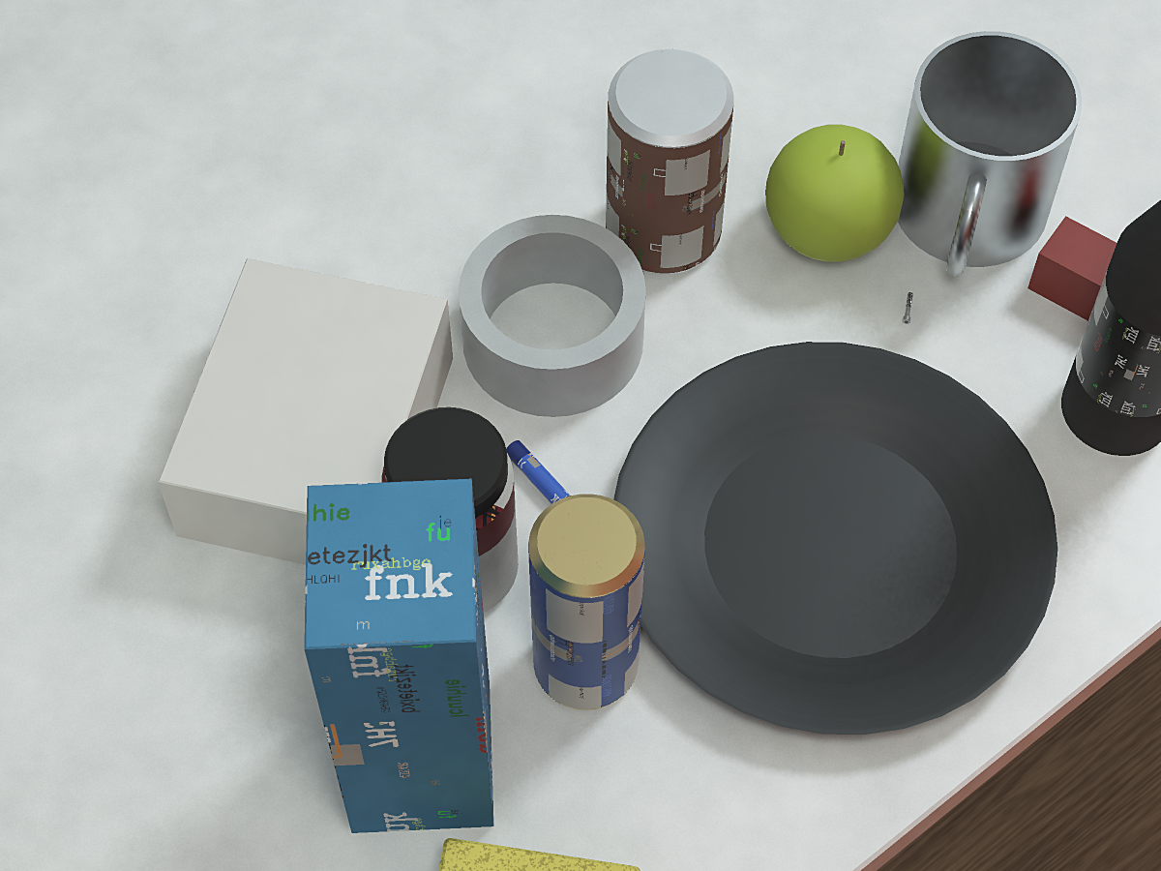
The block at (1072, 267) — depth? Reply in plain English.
1172 millimetres, roughly.
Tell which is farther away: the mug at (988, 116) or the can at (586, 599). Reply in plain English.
The more distant is the mug.
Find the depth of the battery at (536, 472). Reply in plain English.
Close to 1133 millimetres.
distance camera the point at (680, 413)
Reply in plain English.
1143 millimetres, roughly.
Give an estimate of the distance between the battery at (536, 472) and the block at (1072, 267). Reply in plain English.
Roughly 315 millimetres in a straight line.
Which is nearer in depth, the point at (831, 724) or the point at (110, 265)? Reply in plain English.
The point at (831, 724) is closer.
